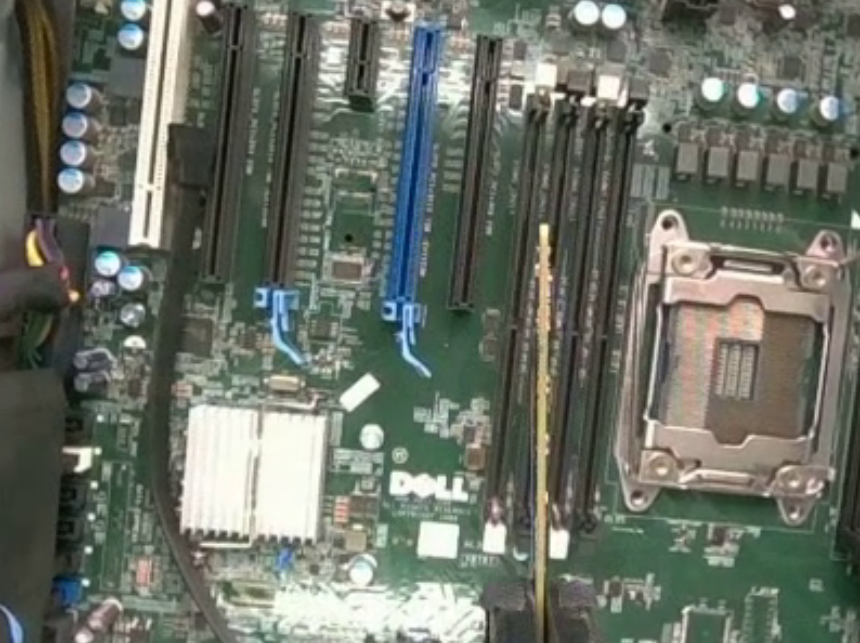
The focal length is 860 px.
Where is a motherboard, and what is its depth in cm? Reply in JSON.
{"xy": [430, 92], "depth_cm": 28.1}
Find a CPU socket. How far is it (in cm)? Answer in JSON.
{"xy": [739, 330], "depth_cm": 29.2}
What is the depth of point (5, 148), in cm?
25.7
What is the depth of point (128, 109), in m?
0.277
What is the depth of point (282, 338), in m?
0.277
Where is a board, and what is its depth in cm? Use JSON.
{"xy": [705, 579], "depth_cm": 29.8}
